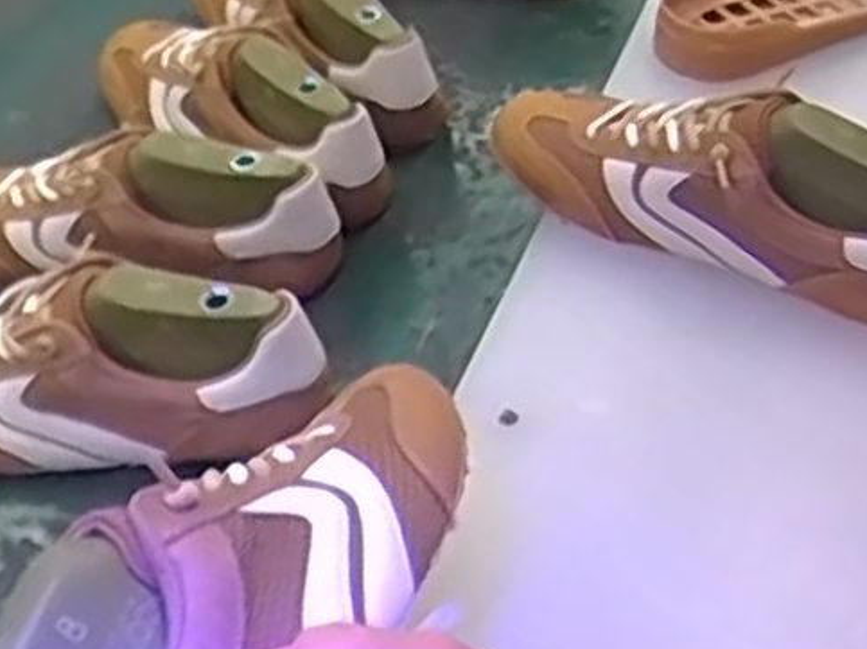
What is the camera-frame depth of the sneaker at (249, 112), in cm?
76.1
